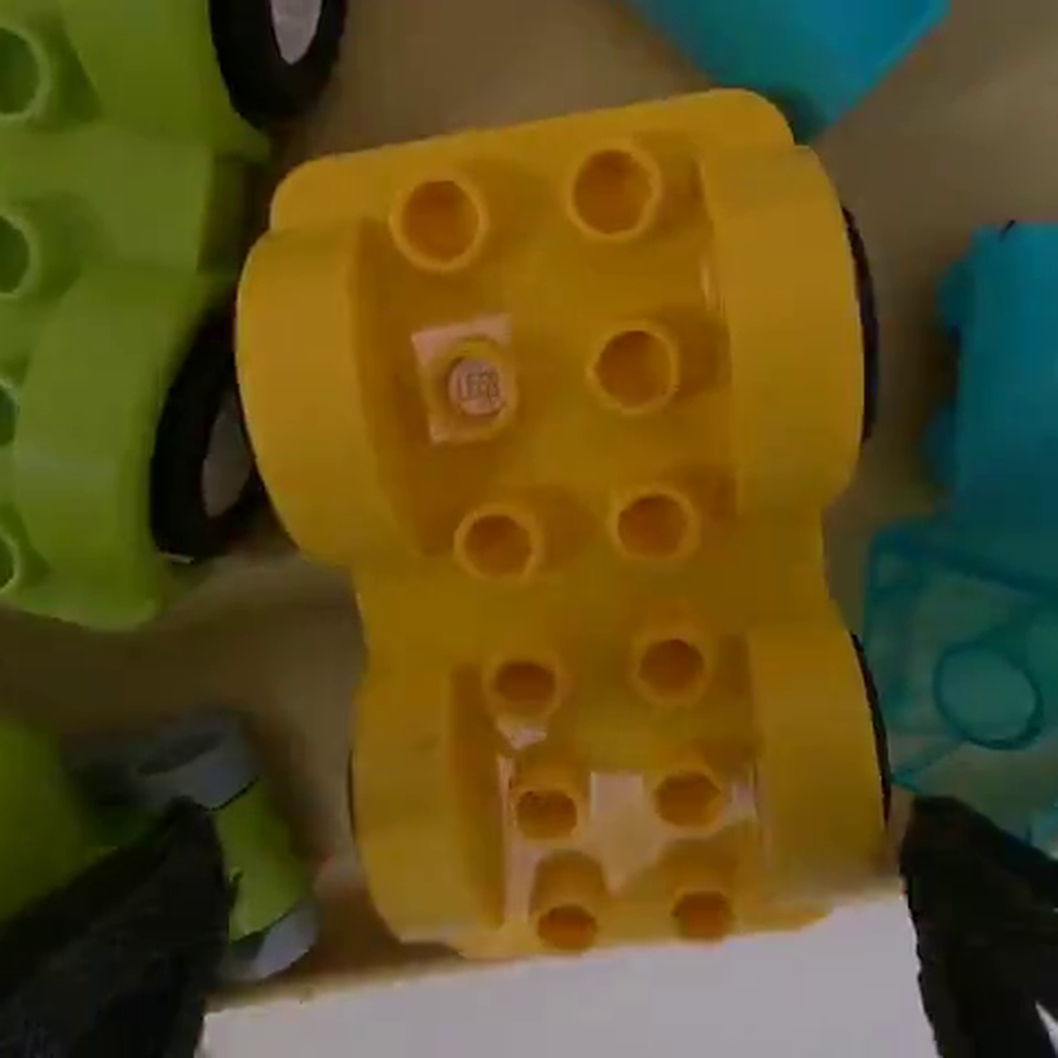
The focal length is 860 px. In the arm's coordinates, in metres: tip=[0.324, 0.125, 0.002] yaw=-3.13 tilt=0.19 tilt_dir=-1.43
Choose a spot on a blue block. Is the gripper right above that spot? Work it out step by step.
Blue block: pixel (1048, 671)
Spot straight below the gripper: (570, 833)
Error right in the image ≈ 0.053 m
Error up in the image ≈ 0.018 m
Image right, in the arm's axes = (cos(yaw), sin(yaw)) = (cos(-3.13), sin(-3.13)) = (-1.000, -0.012)
Image up, in the arm's axes = (-sin(yaw), cos(yaw)) = (0.012, -1.000)
Move = error right × image right + error up × image up = 0.053 × (-1.000, -0.012) + 0.018 × (0.012, -1.000) = (-0.053, -0.019) m
Goal = tip + move = (0.324, 0.125) + (-0.053, -0.019) = (0.271, 0.106) m
Length of the move = √((-0.053)² + (-0.019)²) = 0.056 m
Lined up (within 0.02 m)? 0.056 ≥ 0.02, so no
